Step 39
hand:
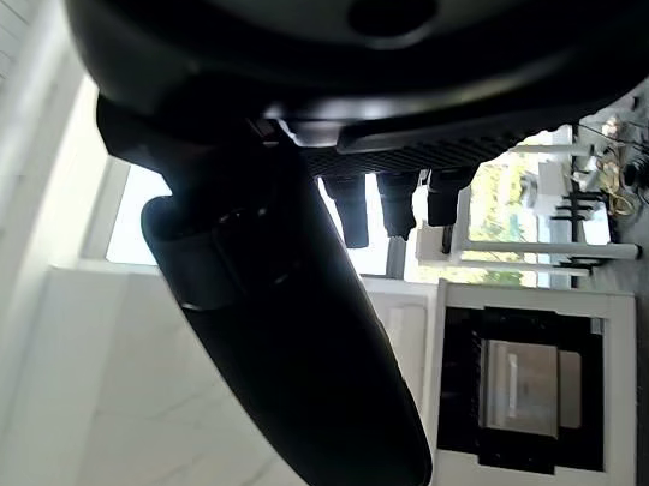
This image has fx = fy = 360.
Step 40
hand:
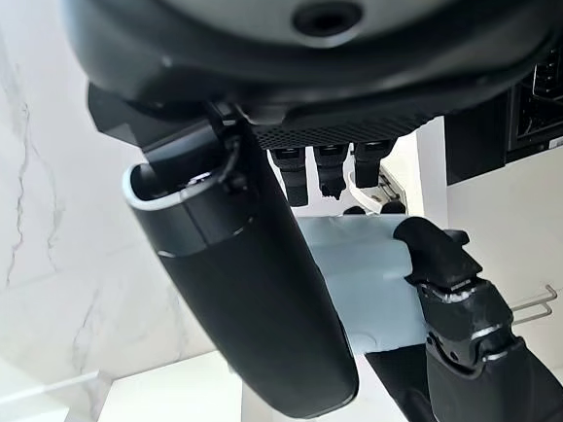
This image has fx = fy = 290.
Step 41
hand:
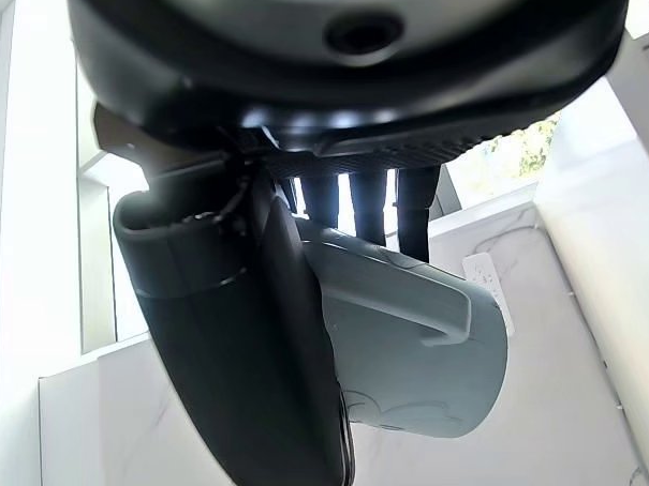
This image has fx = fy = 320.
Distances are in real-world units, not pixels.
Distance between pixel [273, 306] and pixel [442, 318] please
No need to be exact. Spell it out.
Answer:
Seven centimetres.
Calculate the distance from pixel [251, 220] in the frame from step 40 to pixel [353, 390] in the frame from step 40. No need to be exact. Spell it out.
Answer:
Eight centimetres.
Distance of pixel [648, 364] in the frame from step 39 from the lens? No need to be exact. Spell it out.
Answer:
One hundred nineteen centimetres.
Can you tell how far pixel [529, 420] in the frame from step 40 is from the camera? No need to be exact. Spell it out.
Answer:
Thirteen centimetres.
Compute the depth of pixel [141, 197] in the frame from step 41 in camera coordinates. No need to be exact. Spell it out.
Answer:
Seven centimetres.
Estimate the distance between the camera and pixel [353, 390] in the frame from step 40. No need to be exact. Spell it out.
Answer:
Ten centimetres.
